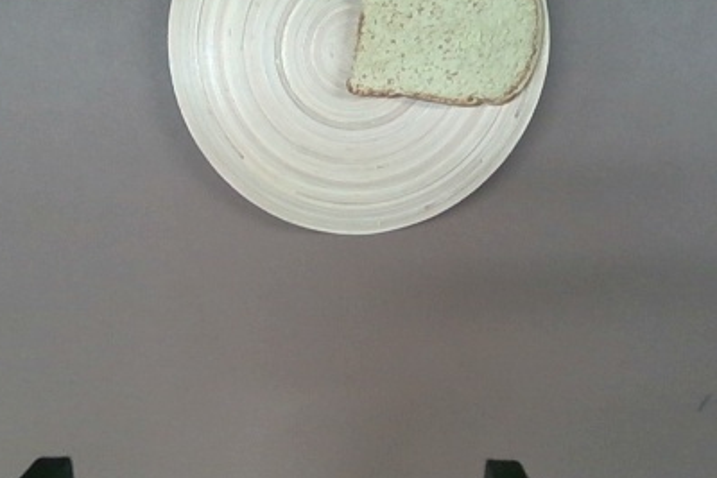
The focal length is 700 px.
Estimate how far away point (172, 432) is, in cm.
66.5
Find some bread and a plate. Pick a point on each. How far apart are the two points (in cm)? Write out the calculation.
Bread: pixel (445, 27), depth ≈ 54.2 cm
Plate: pixel (275, 52), depth ≈ 58.1 cm
Difference across the image ≈ 13.6 cm
Depth difference = 58.1 - 54.2 = 3.9 cm
Total distance = √(difference across the image² + depth difference²) = √(13.6² + 3.9²) = 14.1 cm
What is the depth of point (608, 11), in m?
0.577
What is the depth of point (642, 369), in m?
0.637
